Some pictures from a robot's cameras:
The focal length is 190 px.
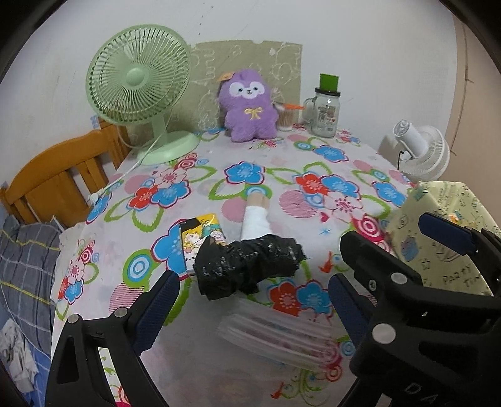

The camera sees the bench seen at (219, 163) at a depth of 38.0 centimetres.
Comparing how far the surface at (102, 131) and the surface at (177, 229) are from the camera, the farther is the surface at (102, 131).
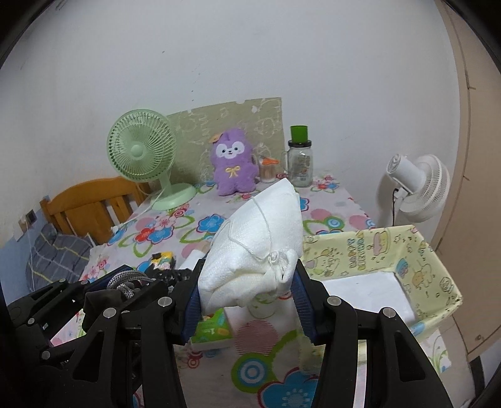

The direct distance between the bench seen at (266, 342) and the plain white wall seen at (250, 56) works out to 75.2 centimetres.
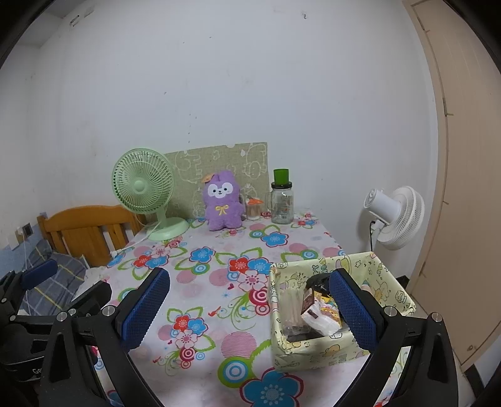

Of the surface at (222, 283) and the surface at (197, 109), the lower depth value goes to the surface at (222, 283).
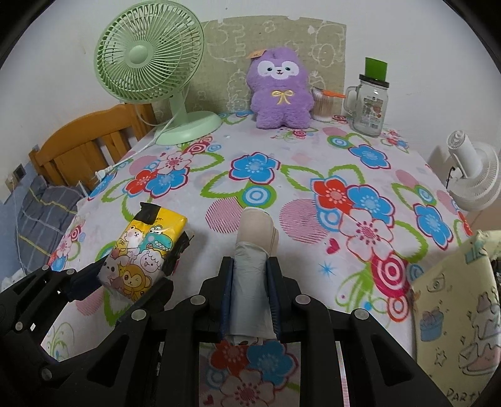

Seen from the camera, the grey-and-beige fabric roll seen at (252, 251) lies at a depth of 11.8 centimetres.
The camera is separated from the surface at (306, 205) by 22.2 centimetres.
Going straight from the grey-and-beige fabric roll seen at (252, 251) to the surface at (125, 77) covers 35.6 centimetres.
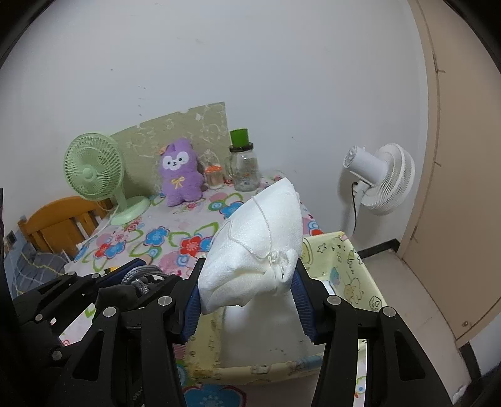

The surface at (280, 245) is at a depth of 10.6 centimetres.
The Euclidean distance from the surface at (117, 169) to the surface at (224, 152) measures 37.5 centimetres.
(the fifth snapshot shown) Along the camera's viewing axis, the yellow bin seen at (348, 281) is 21.1 centimetres out.
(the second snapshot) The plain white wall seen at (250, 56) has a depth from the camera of 48.8 centimetres.
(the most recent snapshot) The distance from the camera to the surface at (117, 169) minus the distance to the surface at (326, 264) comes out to 19.0 centimetres.
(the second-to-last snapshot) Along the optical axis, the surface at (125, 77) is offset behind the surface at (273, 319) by 14.3 centimetres.
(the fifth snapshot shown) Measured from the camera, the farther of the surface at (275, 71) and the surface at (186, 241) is the surface at (275, 71).
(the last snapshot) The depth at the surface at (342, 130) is 66.5 centimetres.
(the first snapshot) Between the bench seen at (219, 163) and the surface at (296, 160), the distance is 16.1 centimetres.
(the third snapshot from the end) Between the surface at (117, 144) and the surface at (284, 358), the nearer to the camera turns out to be the surface at (284, 358).
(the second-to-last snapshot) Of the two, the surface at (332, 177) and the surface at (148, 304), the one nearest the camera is the surface at (148, 304).
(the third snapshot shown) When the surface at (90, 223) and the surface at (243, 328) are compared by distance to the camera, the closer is the surface at (243, 328).
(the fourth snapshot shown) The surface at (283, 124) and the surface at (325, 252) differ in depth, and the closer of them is the surface at (325, 252).
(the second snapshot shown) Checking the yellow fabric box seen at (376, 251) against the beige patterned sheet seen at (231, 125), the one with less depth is the yellow fabric box.
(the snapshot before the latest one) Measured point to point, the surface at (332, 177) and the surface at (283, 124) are 20.6 centimetres apart.
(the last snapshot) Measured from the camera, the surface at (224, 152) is 66.9 centimetres away.
